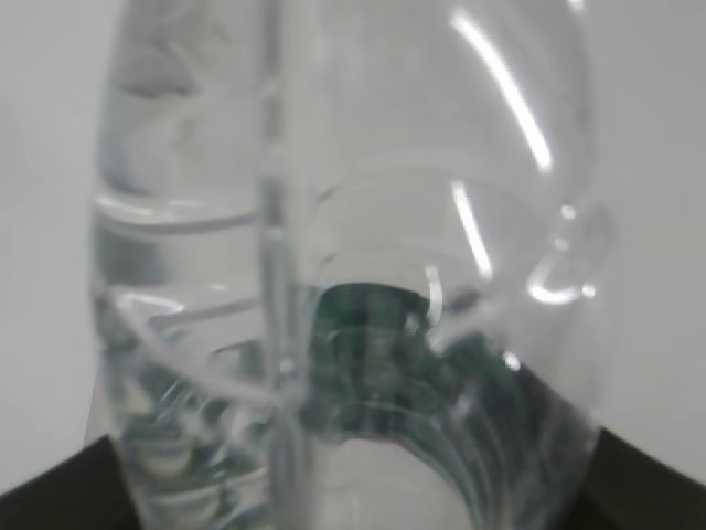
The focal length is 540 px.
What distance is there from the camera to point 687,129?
313mm

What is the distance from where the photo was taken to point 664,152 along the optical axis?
31.6 centimetres

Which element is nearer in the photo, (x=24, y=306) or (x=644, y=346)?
(x=644, y=346)

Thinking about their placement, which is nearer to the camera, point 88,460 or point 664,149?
point 88,460

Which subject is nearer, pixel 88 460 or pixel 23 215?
pixel 88 460

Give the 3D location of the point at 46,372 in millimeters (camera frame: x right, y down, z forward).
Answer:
(-230, 94, 407)

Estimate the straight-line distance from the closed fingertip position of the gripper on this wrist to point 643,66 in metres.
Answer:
0.308

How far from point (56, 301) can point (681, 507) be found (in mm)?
451

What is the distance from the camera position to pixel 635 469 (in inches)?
2.78

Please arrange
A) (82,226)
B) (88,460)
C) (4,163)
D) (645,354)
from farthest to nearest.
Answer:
(82,226)
(4,163)
(645,354)
(88,460)

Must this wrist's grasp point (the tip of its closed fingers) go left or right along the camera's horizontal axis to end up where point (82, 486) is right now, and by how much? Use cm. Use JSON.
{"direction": "left", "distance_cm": 3.2}

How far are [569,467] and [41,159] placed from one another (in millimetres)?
431

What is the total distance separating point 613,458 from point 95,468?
0.069 meters

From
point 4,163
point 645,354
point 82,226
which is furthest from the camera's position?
point 82,226

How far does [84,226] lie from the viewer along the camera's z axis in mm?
467

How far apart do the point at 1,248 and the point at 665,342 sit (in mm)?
405

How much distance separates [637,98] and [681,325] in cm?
13.7

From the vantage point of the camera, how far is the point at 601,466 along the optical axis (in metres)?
0.071

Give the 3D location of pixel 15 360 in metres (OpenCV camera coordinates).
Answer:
(-0.230, 0.078, 0.370)

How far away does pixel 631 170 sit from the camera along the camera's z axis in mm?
324

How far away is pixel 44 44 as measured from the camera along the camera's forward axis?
16.06 inches

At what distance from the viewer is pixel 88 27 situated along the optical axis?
0.478 metres

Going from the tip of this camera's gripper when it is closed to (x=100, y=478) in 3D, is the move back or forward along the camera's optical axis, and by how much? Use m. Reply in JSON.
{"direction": "back", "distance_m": 0.052}

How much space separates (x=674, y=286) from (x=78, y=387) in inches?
17.45

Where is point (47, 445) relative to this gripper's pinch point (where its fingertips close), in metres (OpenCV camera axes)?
(-0.229, 0.124, 0.287)

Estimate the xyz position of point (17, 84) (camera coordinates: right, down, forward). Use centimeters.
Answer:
(-23.1, -11.0, 37.3)

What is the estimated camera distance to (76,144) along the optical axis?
1.499ft
